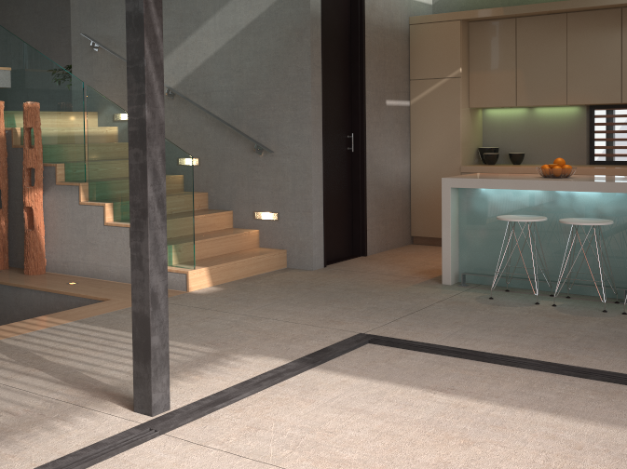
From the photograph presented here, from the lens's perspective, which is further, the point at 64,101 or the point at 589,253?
the point at 64,101

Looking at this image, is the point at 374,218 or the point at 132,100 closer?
the point at 132,100

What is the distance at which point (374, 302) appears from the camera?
6.36m

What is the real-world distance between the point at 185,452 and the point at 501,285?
410 centimetres

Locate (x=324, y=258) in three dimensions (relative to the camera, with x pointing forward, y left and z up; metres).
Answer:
(7.93, -0.10, -0.22)

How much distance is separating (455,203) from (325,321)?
1.91 m

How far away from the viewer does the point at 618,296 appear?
6.52 m

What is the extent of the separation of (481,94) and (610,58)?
137 cm

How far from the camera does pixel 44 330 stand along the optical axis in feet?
17.9

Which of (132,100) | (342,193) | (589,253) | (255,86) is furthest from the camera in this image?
(342,193)

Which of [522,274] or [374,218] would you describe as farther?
[374,218]

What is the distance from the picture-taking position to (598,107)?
8.94 meters

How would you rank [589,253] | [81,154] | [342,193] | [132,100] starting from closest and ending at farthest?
[132,100]
[589,253]
[81,154]
[342,193]

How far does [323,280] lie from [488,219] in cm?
149

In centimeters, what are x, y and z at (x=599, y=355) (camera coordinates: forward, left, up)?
(494, -163, -69)

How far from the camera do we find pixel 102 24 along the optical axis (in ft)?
29.4

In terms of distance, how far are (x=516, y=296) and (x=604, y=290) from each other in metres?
0.65

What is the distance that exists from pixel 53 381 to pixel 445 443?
208cm

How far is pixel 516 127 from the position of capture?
931 cm

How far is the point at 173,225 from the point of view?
690 cm

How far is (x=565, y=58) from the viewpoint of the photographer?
855 centimetres

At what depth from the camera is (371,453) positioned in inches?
139

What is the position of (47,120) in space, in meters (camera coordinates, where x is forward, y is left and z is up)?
(7.65, 2.54, 1.08)
